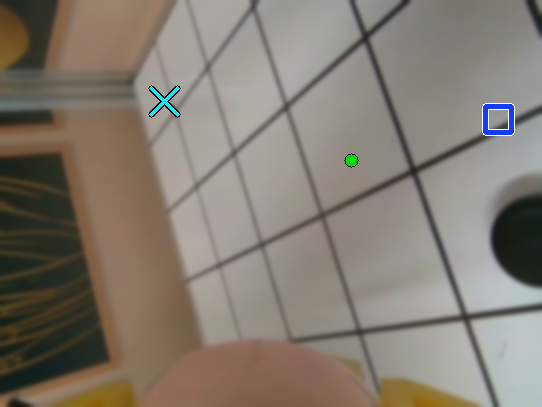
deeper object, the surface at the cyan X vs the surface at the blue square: The surface at the cyan X.
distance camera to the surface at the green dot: 364 millimeters.
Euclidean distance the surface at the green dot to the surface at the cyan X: 339 millimeters.
